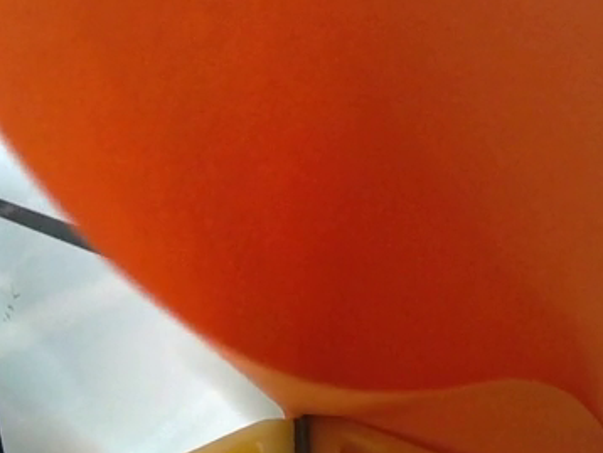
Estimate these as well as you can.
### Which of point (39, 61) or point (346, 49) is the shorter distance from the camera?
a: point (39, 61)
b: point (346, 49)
b

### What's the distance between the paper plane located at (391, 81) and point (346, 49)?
0.6 cm

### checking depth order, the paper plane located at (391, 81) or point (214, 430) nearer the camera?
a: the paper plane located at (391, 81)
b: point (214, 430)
a

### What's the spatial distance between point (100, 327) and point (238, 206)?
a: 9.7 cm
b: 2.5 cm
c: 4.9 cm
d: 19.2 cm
c

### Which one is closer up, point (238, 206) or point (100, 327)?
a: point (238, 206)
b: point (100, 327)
a

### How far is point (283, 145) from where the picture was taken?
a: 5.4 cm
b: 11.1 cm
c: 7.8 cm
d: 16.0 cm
c

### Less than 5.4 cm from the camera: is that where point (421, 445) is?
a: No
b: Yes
a

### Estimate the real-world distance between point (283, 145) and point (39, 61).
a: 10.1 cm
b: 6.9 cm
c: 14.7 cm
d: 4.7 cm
d

